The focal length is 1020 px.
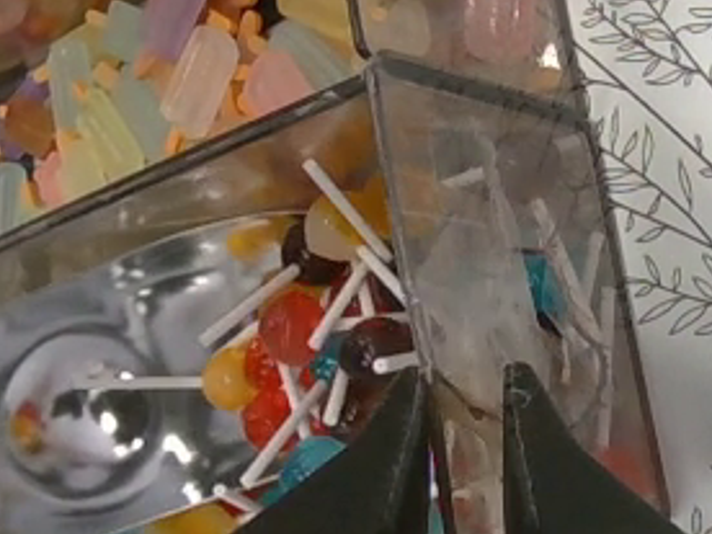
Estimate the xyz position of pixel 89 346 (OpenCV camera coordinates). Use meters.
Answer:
(-0.063, 0.019, 0.253)

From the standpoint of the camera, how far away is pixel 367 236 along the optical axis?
0.21 meters

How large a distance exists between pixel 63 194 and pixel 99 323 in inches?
2.02

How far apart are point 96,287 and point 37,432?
3.7cm

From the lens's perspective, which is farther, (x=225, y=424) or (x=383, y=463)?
(x=225, y=424)

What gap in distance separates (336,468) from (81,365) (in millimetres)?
162

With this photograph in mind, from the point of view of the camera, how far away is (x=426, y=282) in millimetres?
143

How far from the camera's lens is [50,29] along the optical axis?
1.004 feet

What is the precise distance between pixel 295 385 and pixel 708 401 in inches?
3.48

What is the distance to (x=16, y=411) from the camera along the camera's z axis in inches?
10.08

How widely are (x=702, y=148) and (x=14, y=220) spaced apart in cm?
21.9

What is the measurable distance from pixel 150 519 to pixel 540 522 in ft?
0.56

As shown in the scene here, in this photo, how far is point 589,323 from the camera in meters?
0.18

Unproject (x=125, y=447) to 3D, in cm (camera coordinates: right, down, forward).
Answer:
(-5.3, 4.2, 24.6)

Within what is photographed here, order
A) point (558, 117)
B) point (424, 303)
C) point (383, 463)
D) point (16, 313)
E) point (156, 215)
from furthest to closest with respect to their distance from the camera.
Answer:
1. point (16, 313)
2. point (156, 215)
3. point (558, 117)
4. point (424, 303)
5. point (383, 463)

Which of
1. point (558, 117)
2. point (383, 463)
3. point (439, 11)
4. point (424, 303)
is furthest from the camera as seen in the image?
point (558, 117)

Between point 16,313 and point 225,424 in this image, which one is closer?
point 225,424

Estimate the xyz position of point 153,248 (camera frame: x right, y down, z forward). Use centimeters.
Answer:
(-4.7, -0.4, 24.5)

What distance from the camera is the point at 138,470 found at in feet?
0.80

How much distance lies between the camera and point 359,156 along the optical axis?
0.651 ft

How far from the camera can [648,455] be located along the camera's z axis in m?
0.18

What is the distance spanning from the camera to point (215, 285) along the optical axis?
0.24 metres
